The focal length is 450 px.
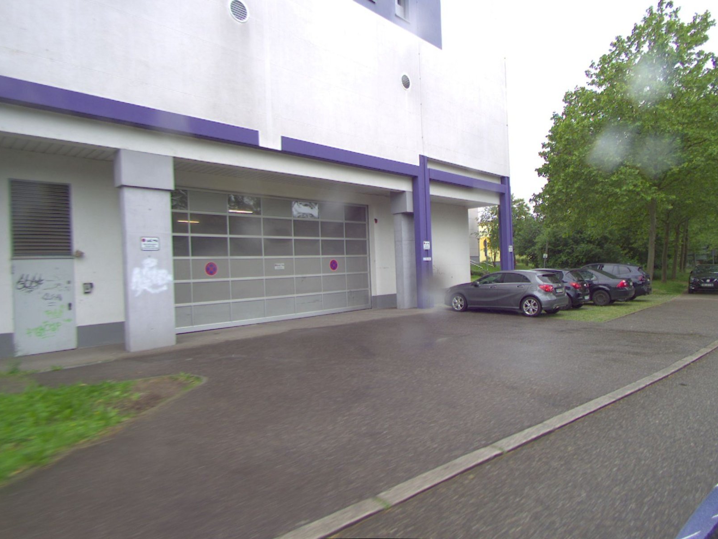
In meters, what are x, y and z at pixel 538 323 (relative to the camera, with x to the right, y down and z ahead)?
(4.96, 1.42, 12.11)

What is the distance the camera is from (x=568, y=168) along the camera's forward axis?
22.3 m

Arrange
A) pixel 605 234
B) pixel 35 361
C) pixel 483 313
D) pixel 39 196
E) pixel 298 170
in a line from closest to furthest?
1. pixel 35 361
2. pixel 39 196
3. pixel 298 170
4. pixel 483 313
5. pixel 605 234

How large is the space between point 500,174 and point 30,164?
18.6m

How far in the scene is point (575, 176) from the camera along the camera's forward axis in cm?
2449

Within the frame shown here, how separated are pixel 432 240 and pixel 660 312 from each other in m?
8.02

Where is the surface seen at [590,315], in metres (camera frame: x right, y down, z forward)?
(7.27, 1.37, 13.75)

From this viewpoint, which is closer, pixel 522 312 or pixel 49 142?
pixel 49 142

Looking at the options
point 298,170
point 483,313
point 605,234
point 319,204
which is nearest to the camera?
point 298,170

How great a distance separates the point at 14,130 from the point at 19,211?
283 cm

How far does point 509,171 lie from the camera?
21848 millimetres

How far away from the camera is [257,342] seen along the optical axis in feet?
33.7

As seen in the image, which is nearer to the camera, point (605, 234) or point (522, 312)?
point (522, 312)

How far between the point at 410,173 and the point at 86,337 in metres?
11.4

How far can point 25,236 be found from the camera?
10.5m

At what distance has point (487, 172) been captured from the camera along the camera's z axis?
21.0m

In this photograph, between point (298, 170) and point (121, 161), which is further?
point (298, 170)

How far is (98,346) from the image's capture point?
11175 millimetres

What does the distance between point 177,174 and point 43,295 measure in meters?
4.42

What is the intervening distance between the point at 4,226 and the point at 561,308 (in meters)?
15.5

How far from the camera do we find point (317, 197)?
639 inches

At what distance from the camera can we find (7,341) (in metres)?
10.1

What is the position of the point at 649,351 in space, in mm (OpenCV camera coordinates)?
(5298, 1437, 7962)
